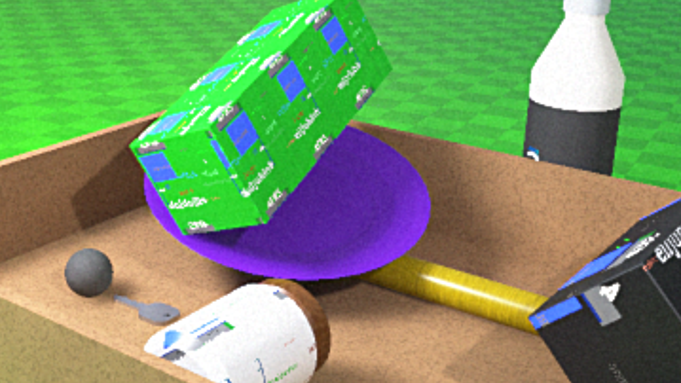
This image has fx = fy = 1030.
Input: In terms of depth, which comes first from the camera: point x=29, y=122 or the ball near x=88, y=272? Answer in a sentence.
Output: Looking at point x=29, y=122 and the ball near x=88, y=272, the camera sits closer to the ball near x=88, y=272.
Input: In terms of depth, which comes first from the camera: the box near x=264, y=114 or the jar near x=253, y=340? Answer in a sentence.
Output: Looking at the box near x=264, y=114 and the jar near x=253, y=340, the camera sits closer to the jar.
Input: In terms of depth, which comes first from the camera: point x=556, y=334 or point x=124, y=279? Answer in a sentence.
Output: Looking at point x=556, y=334 and point x=124, y=279, the camera sits closer to point x=556, y=334.
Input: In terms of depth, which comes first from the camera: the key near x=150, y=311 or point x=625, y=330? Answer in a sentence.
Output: Looking at the key near x=150, y=311 and point x=625, y=330, the camera sits closer to point x=625, y=330.
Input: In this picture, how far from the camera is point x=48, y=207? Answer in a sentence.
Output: From where the picture was taken, point x=48, y=207 is about 73.5 cm away.
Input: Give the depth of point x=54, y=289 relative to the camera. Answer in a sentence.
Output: Looking through the camera, point x=54, y=289 is about 67.6 cm away.
